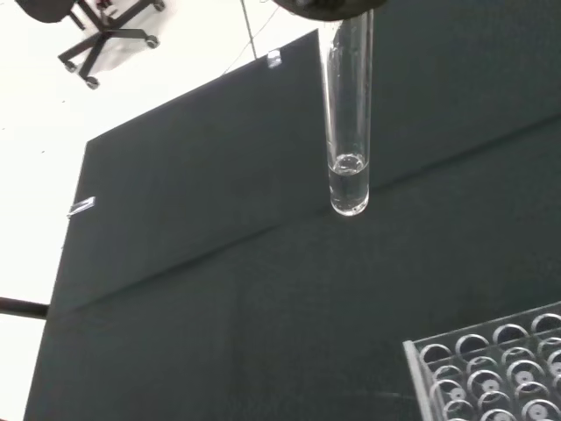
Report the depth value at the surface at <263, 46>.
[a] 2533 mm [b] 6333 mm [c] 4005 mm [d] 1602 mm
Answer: [a]
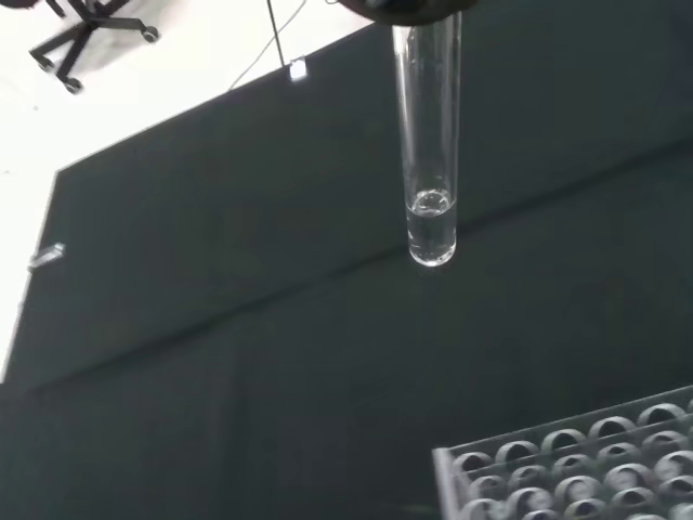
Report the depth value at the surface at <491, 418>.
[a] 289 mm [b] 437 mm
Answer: [b]
